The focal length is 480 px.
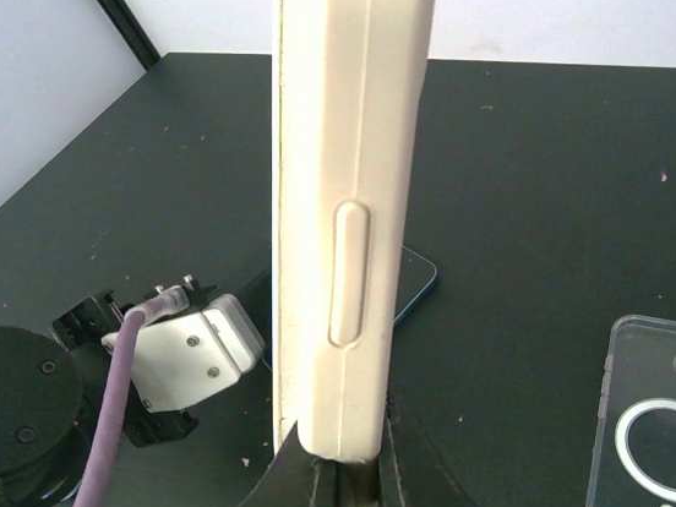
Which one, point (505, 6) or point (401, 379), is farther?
point (505, 6)

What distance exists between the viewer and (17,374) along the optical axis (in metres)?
0.19

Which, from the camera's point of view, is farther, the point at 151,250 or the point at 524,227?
the point at 151,250

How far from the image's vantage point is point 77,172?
68.9cm

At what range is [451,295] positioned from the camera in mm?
368

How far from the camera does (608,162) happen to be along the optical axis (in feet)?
1.30

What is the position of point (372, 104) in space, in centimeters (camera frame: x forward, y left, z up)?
(4.6, -0.3, 1.4)

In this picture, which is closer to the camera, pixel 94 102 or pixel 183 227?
pixel 183 227

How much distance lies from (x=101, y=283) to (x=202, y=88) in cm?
35.2

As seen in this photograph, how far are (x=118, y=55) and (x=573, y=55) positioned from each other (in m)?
0.74

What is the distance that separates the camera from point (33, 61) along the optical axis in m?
0.74

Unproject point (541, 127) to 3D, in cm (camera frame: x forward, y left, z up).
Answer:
(44.5, -19.1, 11.8)

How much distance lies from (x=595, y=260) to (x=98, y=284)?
1.568 feet

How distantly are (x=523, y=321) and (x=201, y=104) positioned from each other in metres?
0.55

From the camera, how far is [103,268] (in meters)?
0.53

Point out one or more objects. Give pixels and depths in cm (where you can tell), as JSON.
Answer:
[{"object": "cream cased phone", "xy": [353, 201], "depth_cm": 4.9}, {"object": "clear ringed case", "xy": [670, 447]}]

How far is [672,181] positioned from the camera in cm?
36.5

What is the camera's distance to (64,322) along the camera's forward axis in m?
0.30
